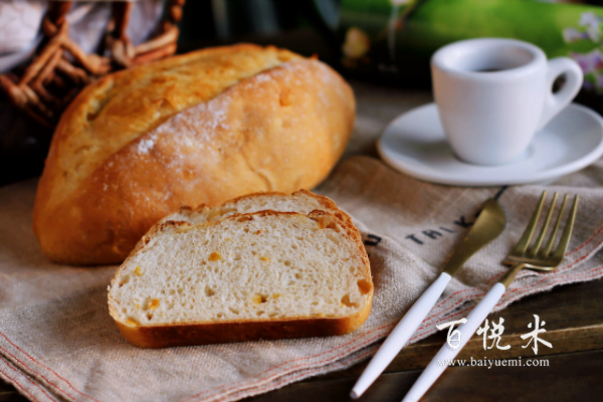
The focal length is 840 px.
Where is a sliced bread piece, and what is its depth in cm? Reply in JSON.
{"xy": [243, 281], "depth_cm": 38.8}
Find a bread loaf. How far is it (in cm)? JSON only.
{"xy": [184, 145], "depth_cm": 44.5}
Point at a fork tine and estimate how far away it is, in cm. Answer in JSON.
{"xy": [566, 232], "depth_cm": 42.8}
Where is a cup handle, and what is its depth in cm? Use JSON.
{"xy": [564, 91], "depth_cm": 50.3}
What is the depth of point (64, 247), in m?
0.437
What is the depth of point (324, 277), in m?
0.388
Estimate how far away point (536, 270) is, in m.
0.412
